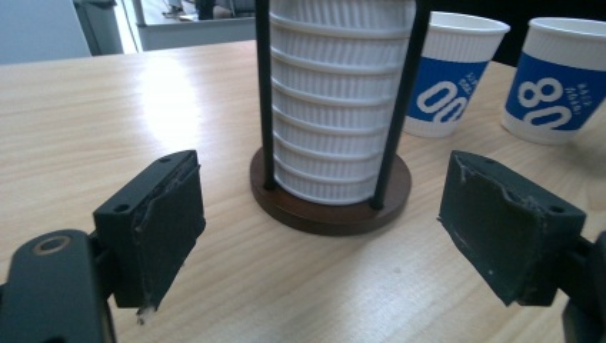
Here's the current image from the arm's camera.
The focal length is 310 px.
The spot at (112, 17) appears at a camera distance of 201 centimeters.
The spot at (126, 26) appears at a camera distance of 206 centimeters.
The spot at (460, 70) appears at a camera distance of 23 centimeters.
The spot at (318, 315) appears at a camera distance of 14 centimeters.
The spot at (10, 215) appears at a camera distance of 18 centimeters.
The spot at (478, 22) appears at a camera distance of 26 centimeters.
